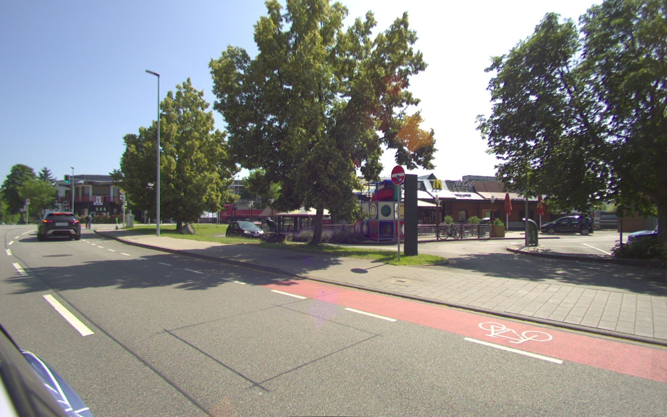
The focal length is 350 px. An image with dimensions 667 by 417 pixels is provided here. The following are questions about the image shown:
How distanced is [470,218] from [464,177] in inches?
243

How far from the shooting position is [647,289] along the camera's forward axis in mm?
6849

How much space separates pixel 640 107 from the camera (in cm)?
1294

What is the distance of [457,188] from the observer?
36.3 meters

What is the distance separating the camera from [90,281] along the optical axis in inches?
295

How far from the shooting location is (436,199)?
2322 centimetres

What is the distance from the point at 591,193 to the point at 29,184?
79.1m

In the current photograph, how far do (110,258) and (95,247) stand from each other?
16.1ft

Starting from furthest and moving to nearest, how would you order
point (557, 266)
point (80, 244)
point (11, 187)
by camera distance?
point (11, 187), point (80, 244), point (557, 266)

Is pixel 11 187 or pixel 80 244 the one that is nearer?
pixel 80 244

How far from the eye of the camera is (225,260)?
11.2 metres

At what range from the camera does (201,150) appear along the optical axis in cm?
2859

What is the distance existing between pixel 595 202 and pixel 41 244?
2587cm

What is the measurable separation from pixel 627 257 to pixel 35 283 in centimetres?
1866

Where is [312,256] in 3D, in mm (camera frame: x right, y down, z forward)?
(-529, 1614, 11635)

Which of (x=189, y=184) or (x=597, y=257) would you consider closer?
(x=597, y=257)

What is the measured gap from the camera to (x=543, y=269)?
400 inches

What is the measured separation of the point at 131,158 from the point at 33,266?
58.5ft

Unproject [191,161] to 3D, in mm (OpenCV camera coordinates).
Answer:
(-10566, -3413, 26782)

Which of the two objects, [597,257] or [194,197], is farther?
[194,197]

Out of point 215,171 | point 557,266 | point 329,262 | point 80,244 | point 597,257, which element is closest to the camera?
point 329,262

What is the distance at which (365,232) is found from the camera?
84.1 feet

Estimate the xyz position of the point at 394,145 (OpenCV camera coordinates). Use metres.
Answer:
(2.84, -2.60, 14.87)
